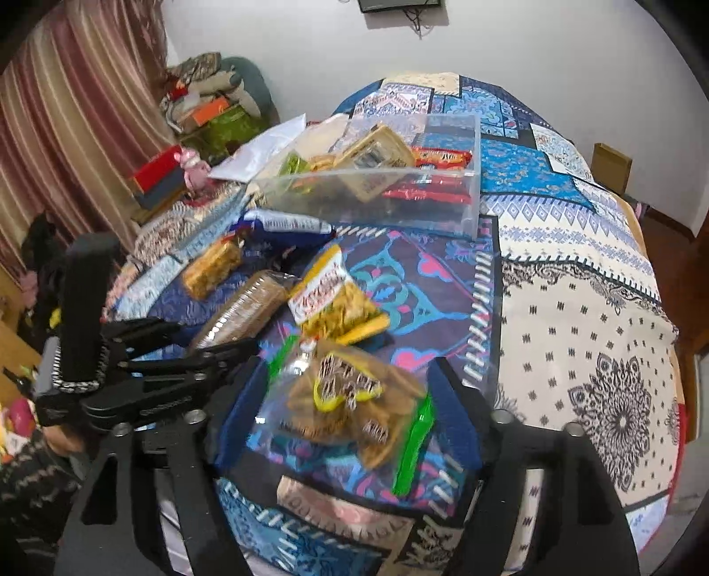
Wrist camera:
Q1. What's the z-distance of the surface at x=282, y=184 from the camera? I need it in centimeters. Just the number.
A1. 28.6

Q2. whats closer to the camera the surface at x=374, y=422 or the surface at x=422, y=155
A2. surface at x=374, y=422

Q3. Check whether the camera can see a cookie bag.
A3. yes

